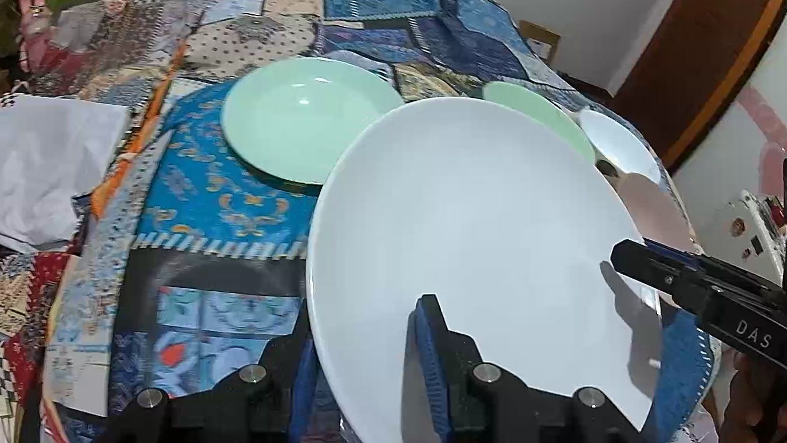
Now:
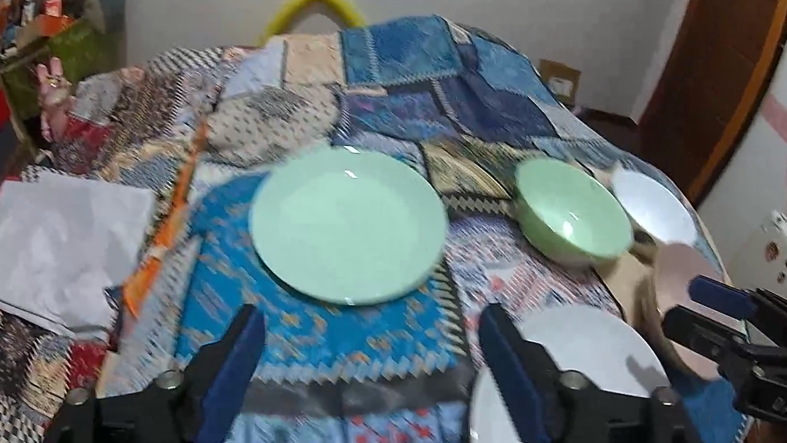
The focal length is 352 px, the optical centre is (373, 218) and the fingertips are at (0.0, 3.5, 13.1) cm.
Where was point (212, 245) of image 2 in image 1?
[183, 134]
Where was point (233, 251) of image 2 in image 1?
[203, 140]
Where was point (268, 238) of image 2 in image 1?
[238, 128]
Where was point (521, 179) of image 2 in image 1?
[486, 95]
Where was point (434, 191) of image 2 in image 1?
[401, 98]
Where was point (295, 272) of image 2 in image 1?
[263, 156]
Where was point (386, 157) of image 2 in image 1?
[357, 68]
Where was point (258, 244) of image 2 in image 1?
[228, 133]
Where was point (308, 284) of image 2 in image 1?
[274, 167]
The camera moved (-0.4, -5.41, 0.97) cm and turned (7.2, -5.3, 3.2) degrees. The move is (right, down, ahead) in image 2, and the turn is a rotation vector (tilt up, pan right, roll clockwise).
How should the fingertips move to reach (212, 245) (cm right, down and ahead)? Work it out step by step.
Same point in image 1: (183, 134)
Lens distortion: too large to triangulate
Estimated depth ≈ 29.0 cm
Right of the camera ≈ -14.4 cm
Down from the camera ≈ 2.4 cm
From the fingertips = (right, down, depth) − fingertips = (-14.4, 2.4, 29.0) − (0.0, 3.5, 13.1) = (-14.4, -1.1, 15.9) cm
Between the fingers? no
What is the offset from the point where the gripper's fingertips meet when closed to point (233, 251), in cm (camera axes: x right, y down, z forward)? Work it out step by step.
Same point in image 1: (203, 140)
Lens distortion: too large to triangulate
Estimated depth ≈ 28.8 cm
Right of the camera ≈ -12.2 cm
Down from the camera ≈ 2.9 cm
From the fingertips = (right, down, depth) − fingertips = (-12.2, 2.9, 28.8) − (0.0, 3.5, 13.1) = (-12.2, -0.6, 15.7) cm
Between the fingers? no
